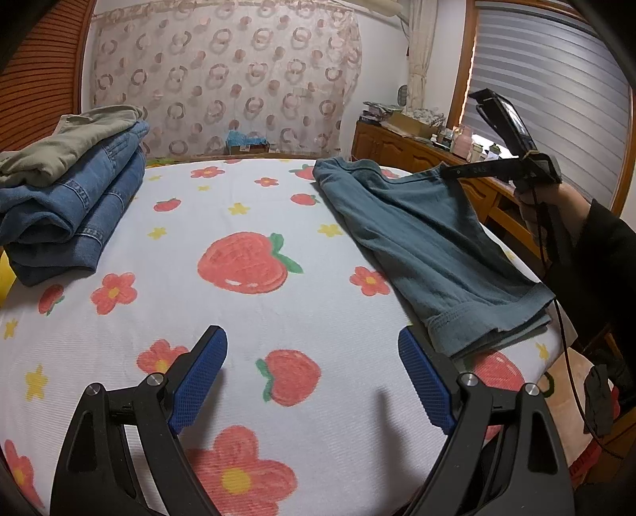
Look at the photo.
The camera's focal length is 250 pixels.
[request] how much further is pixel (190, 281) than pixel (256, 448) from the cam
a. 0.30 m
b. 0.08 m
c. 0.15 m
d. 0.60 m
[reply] b
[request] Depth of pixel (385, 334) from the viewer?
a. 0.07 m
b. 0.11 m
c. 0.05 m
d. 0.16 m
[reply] d
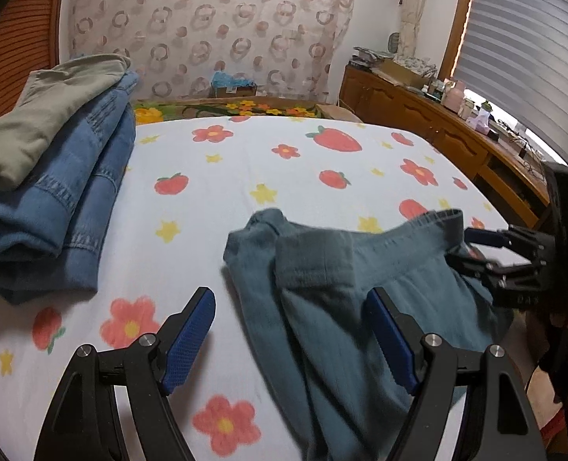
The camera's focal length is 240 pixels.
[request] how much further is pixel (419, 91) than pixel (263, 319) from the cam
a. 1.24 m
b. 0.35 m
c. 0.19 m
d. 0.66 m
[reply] a
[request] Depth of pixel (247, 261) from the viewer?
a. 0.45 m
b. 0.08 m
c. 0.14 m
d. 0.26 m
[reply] c
